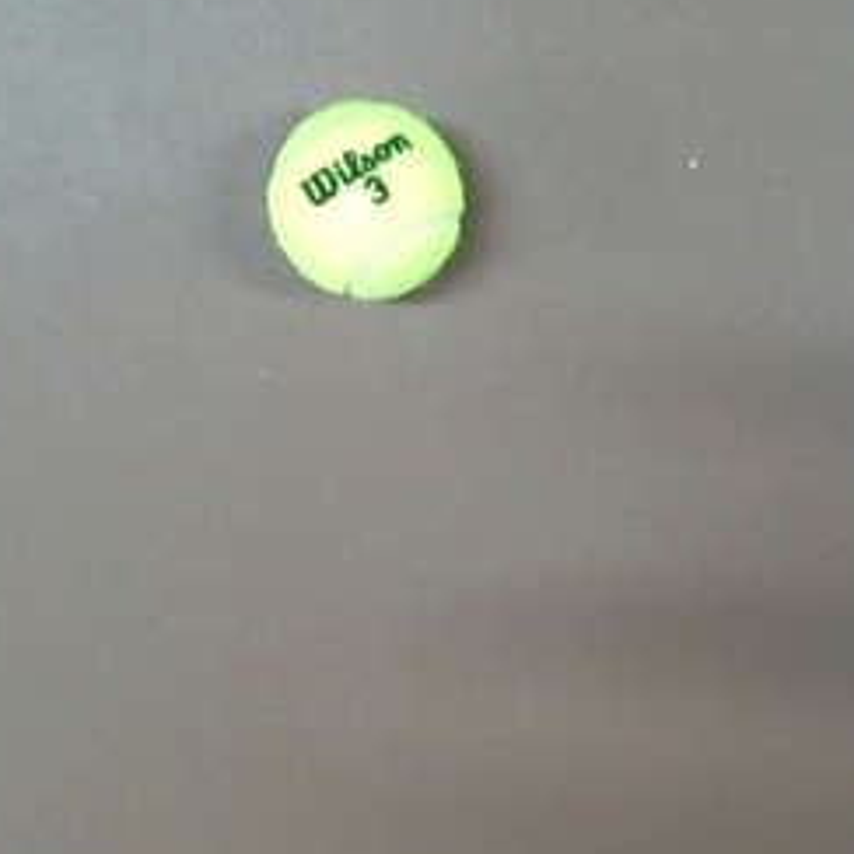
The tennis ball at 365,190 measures 7 cm across.
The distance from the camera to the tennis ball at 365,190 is 46 cm.
